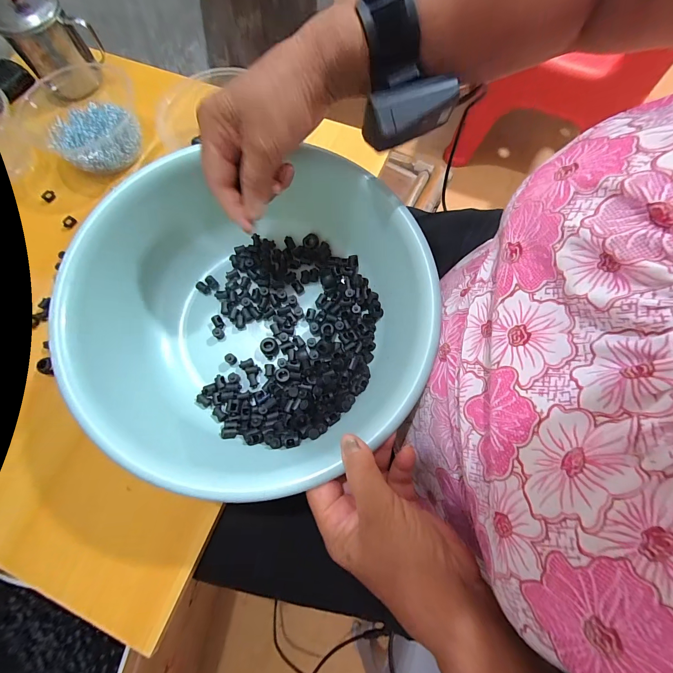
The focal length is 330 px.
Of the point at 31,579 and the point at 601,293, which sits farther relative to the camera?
the point at 31,579

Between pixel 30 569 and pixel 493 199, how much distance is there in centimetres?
126.0

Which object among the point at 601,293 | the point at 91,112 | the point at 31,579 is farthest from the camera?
the point at 91,112

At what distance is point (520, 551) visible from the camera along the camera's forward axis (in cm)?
14.7

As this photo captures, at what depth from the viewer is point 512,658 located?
0.553 feet

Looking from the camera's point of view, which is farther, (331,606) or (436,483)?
(331,606)

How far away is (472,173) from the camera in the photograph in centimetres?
102.7

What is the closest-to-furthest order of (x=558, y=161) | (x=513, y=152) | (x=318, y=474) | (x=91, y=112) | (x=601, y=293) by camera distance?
(x=601, y=293), (x=558, y=161), (x=318, y=474), (x=91, y=112), (x=513, y=152)

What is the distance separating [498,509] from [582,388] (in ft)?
0.229

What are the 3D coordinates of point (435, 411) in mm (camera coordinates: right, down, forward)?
(75, 57, 249)

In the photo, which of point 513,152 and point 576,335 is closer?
point 576,335

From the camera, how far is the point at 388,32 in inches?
8.50

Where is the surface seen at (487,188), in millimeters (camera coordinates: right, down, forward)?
(478, -468, 1037)

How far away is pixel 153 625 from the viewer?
0.284 metres

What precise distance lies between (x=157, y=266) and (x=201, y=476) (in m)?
0.217

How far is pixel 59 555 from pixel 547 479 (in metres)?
0.396

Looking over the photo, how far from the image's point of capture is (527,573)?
142mm

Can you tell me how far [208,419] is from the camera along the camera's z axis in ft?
1.047

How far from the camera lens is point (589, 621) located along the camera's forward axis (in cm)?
12.4

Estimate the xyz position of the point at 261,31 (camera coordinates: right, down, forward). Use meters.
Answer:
(-0.237, -0.961, 1.030)

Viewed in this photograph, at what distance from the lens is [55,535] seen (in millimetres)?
300

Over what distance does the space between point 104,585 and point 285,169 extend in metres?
0.395

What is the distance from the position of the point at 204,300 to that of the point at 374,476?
260 millimetres
